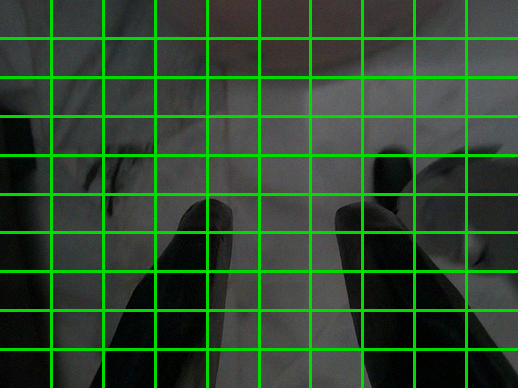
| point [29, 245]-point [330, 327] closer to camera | point [330, 327] |
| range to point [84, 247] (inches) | 30.6 |
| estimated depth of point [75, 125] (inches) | 27.8 |
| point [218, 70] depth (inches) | 24.8 |
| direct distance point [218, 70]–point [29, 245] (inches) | 25.8 |
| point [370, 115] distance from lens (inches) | 23.4 |
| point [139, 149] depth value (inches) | 26.9 |
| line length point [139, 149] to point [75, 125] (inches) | 6.3 |
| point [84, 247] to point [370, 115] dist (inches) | 27.7 |
